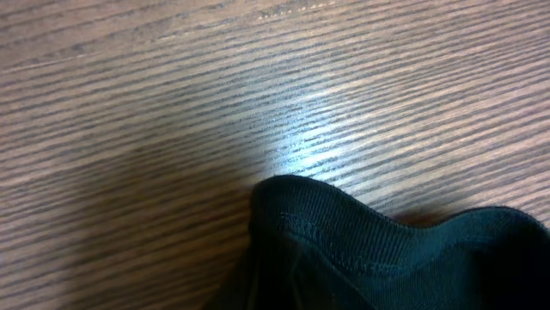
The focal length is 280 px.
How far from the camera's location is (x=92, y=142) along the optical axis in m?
0.10

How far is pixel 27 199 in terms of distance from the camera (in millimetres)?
91

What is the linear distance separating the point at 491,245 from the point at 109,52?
15.6 cm

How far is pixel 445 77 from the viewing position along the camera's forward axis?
113 millimetres

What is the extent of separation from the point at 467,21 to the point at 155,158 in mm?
137

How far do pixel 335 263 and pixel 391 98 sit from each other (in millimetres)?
66

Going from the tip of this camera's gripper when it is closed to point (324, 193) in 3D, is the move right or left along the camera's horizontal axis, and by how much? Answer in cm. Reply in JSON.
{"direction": "right", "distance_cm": 1.8}

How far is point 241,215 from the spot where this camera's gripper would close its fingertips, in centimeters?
1.7

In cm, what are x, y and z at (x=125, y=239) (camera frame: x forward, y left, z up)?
(9.4, 5.1, -2.8)

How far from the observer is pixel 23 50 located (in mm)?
95

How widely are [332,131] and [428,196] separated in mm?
46

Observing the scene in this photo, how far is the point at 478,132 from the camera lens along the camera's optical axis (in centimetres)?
11.3

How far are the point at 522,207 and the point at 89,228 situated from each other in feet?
0.54

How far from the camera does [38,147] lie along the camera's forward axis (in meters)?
0.09

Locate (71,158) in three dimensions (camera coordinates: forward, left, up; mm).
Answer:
(94, 70, -1)

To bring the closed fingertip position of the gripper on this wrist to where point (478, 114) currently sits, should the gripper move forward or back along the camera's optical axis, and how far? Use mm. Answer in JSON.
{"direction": "forward", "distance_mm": 18}

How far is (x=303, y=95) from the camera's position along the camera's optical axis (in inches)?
4.14

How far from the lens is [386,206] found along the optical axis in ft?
0.35

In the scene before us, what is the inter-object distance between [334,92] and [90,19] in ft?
0.30

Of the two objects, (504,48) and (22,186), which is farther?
(504,48)

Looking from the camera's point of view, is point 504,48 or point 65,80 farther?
point 504,48

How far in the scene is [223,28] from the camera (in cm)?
10.4

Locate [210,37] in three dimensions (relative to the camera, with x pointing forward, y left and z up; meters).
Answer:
(0.103, 0.024, 0.044)

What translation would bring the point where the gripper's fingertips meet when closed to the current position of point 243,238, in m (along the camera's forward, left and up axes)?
(0.003, 0.011, 0.005)
